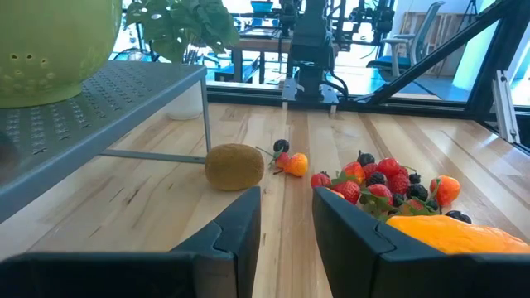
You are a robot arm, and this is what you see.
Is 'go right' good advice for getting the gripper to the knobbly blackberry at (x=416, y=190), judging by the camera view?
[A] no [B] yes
B

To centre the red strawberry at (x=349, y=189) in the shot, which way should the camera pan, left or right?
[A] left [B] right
B

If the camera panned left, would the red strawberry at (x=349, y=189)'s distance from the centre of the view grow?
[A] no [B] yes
B

